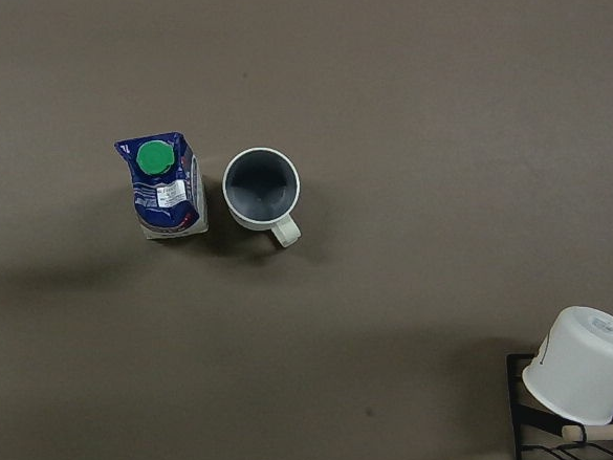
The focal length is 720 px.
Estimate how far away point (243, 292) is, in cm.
84.7
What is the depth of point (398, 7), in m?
0.89
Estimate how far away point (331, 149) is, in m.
0.87
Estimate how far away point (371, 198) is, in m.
0.86
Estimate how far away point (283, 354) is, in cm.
84.2
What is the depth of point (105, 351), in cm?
84.3
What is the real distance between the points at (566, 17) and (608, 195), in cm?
22.5
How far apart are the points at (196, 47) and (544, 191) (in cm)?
45.3
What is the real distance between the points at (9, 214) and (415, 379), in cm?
51.8
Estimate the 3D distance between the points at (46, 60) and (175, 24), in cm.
16.4
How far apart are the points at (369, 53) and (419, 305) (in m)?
0.31
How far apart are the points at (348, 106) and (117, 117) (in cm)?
28.1
